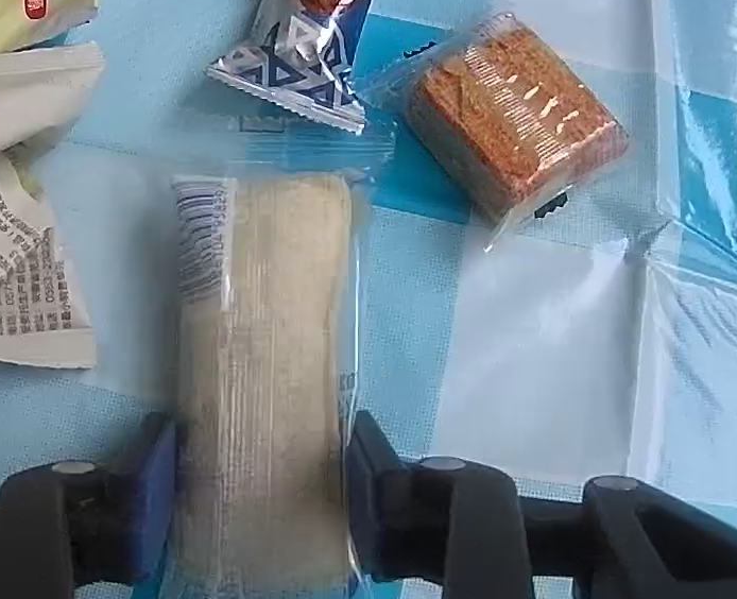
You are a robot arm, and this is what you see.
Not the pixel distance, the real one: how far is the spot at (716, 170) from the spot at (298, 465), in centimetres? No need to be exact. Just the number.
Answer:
14
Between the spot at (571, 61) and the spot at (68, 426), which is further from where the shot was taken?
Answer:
spot at (571, 61)
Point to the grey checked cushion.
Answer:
grey checked cushion not found
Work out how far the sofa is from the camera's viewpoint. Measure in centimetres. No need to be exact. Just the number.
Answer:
sofa not visible
